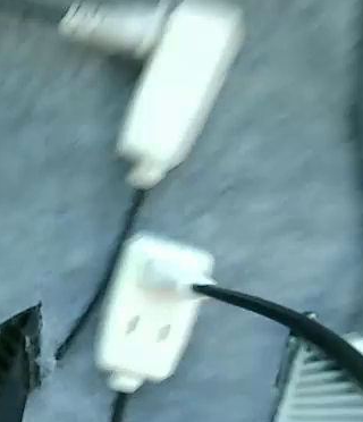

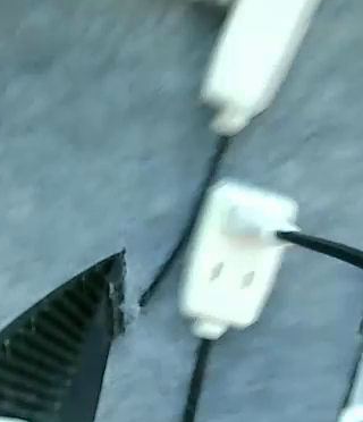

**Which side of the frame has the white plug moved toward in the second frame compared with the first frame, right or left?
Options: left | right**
right

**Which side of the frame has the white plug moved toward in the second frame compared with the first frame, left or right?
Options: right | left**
right

